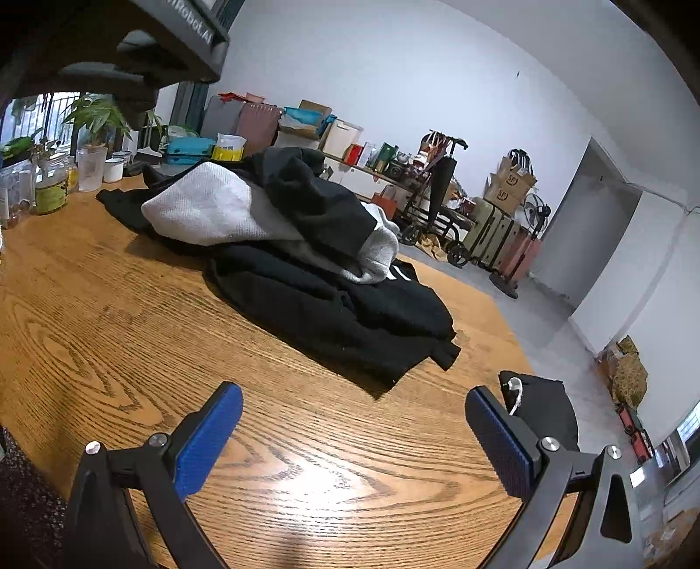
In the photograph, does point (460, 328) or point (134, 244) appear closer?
point (134, 244)

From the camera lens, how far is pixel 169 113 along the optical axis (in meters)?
1.784

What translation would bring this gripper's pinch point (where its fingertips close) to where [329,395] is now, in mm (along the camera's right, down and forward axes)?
(-24, 59, 141)

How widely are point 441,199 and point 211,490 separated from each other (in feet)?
7.148

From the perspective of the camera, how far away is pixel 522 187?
83.52 inches

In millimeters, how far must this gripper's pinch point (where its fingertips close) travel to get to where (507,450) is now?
80

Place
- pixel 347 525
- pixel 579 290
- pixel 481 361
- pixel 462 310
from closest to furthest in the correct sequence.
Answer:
pixel 347 525 < pixel 481 361 < pixel 462 310 < pixel 579 290

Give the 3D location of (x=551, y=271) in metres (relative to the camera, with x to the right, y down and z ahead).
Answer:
(2.957, -0.489, 3.159)

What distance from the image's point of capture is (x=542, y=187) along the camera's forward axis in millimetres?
2311

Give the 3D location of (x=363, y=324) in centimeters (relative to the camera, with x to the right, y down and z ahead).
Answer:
(1.6, 2.8, 37.5)

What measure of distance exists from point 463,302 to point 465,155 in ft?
7.899

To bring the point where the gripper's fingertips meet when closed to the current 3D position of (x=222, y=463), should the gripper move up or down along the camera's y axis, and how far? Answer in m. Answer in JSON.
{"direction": "down", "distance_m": 0.091}

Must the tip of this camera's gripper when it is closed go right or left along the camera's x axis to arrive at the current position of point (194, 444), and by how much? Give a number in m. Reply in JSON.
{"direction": "left", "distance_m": 0.051}

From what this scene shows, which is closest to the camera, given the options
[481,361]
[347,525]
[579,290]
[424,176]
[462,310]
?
[347,525]

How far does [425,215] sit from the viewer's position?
211.9 cm

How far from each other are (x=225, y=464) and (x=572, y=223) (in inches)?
168.51

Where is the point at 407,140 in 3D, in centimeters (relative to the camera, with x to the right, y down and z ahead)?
(53.6, -159.0, 223.4)

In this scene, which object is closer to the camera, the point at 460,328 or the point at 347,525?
the point at 347,525

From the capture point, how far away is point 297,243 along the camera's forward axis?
0.370 meters

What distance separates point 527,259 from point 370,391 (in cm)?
274.3

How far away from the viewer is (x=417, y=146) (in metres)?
2.258

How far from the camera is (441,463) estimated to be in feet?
0.805

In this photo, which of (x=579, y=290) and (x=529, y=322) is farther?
(x=579, y=290)

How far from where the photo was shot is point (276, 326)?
0.306 meters

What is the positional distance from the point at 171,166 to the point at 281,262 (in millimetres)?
2411

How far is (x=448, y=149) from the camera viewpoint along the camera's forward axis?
5.827 feet

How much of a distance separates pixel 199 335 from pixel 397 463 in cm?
24.7
